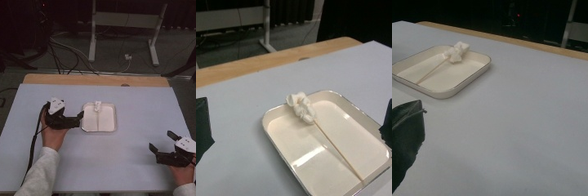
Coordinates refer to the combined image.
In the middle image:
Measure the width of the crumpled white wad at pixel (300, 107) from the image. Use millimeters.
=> around 28 millimeters
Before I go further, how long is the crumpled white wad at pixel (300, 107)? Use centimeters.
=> around 5.0 centimeters
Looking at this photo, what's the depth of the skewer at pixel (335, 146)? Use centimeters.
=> around 23.8 centimeters
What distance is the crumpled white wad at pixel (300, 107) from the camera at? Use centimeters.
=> around 26.0 centimeters
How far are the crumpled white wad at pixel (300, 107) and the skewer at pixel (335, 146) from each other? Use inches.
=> around 2.8 inches
